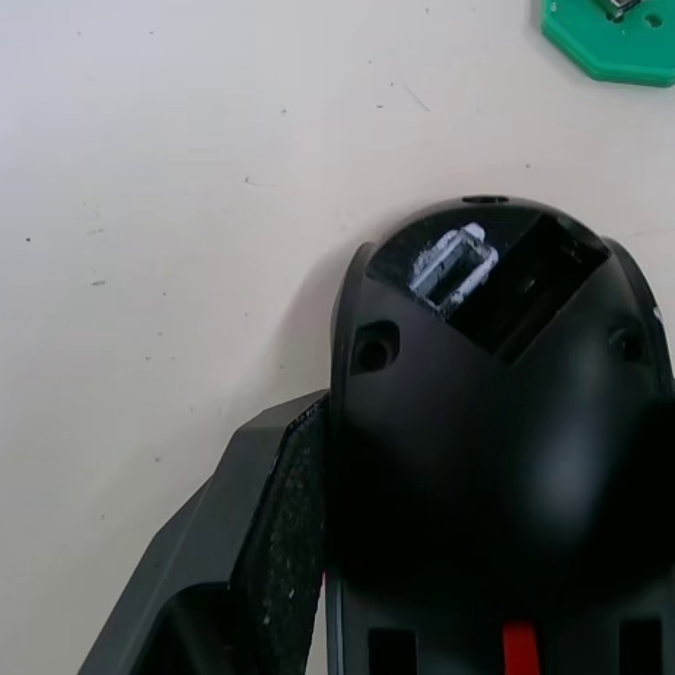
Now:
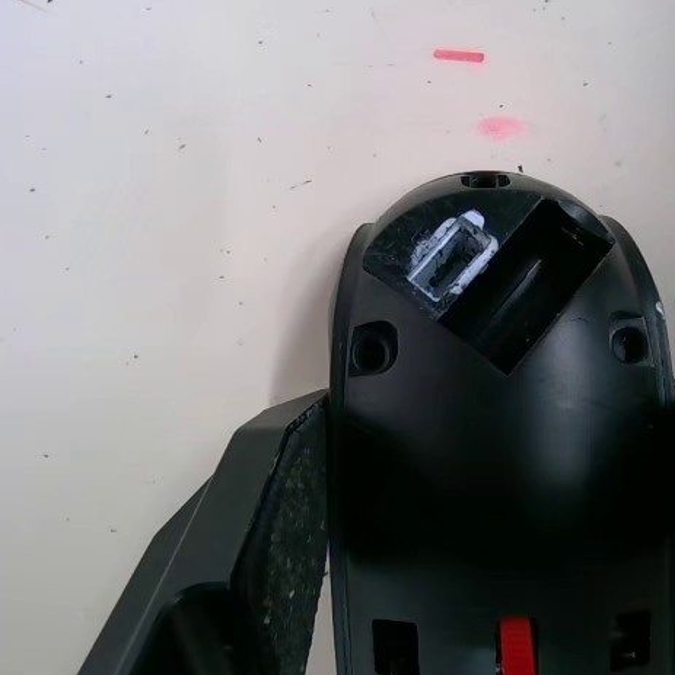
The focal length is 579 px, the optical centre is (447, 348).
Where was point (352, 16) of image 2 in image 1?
out of view
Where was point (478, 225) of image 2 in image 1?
moved
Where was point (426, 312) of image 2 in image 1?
moved
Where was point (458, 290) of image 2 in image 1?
moved
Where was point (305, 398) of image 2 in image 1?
on the gripper
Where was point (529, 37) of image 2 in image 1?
out of view
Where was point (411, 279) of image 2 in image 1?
moved
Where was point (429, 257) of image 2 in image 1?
moved
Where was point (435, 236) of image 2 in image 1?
moved
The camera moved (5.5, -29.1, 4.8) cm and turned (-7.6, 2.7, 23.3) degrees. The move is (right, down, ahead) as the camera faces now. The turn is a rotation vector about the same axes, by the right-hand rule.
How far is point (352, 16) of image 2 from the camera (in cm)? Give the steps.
Match in image 1: out of view, so can't triangulate
Estimated depth ≈ 13.1 cm
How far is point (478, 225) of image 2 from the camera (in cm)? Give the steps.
Match in image 1: it moved, so can't triangulate
Estimated depth ≈ 9.2 cm
